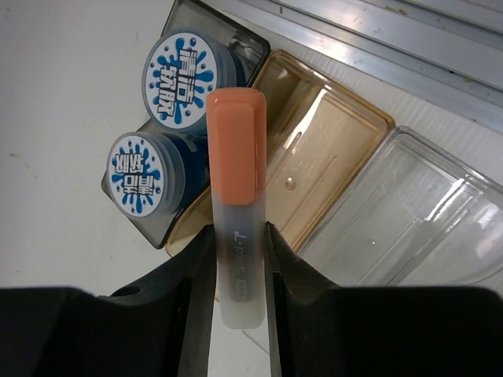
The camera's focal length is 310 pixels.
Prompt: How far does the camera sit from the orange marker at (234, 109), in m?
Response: About 0.114 m.

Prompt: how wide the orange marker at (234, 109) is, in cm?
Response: Maybe 2.1 cm.

